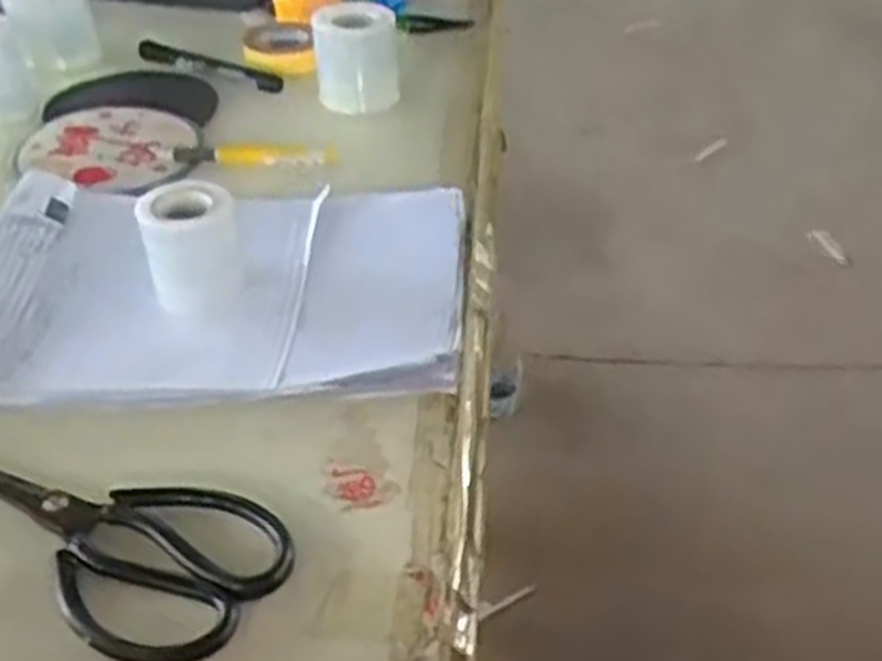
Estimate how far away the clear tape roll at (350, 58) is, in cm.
90.8
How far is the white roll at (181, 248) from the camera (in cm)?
68.6
